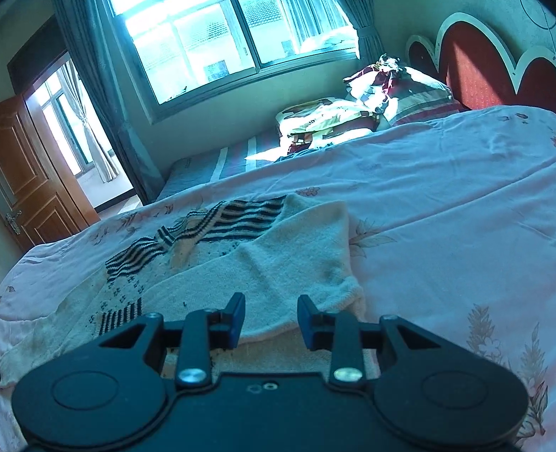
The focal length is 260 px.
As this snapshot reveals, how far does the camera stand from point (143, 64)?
1580mm

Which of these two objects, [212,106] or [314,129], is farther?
[212,106]

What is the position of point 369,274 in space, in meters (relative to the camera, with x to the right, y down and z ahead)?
(0.093, 0.048, 0.254)

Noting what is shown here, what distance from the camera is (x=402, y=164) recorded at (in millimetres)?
403

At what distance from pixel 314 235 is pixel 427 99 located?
1275mm

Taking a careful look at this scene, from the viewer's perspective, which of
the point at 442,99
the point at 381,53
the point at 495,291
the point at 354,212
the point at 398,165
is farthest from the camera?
the point at 381,53

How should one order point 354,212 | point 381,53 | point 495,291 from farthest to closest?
point 381,53
point 354,212
point 495,291

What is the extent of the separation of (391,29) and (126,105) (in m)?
2.10

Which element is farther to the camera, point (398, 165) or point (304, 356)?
point (398, 165)

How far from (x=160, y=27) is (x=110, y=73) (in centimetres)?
53.6

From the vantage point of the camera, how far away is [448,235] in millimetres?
255

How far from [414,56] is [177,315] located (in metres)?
2.19

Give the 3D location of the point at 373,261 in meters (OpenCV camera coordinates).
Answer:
(0.101, 0.036, 0.265)

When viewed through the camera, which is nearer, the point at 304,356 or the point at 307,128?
the point at 304,356

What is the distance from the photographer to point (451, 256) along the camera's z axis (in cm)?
23.2

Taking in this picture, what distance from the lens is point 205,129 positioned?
6.088 ft

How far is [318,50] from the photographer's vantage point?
174.7 centimetres

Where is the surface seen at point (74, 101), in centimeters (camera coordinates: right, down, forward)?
(-296.9, -188.8, 268.6)

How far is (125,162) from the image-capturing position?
69.84 inches

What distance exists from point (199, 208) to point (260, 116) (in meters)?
1.57

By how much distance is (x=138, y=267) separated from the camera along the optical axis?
0.38 meters

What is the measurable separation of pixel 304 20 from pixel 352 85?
730 millimetres

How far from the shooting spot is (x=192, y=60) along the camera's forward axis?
1.70 metres
